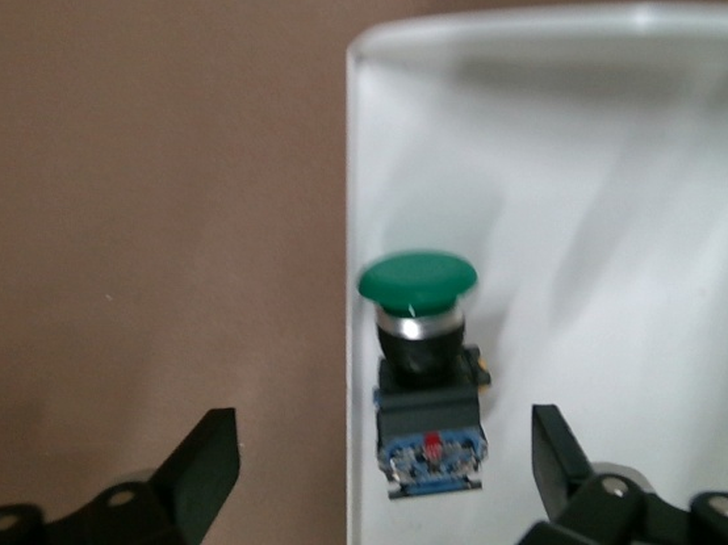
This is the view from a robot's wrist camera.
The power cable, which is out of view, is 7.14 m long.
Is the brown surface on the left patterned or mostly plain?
It is mostly plain, with a few tiny pale specks.
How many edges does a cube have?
A cube has 12 edges.
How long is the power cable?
7.14 m
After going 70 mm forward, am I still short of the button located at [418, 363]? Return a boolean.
False
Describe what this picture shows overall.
A push button with a rounded green top, a silver collar and a black and blue base lies in a white tray or container. The container sits beside a plain brown surface that fills the left side. Two black gripper fingers reach in from the bottom corners.
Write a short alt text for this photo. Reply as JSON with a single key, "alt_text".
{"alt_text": "A green mushroom-head push button lying in a white tray on a brown surface, with black gripper fingers at the bottom of the view."}
